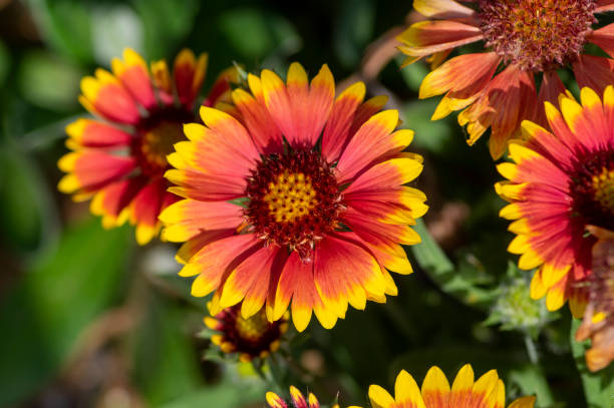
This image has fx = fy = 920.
[request] Does the flower center disc at (293,200) measure less than 0.5 inches from side to side? True or false?
[reply] False.
[request] Give the 3D distance separating the green leaf at (448,271) and the red and yellow petal at (436,37). Measure in inches. Reply in plain English.
[reply] The red and yellow petal at (436,37) lies at a distance from the green leaf at (448,271) of about 2.5 inches.
[request] Report the depth value at the flower center disc at (293,200). Measure in inches. Reply in plain English.
[reply] The depth of the flower center disc at (293,200) is 9.4 inches.
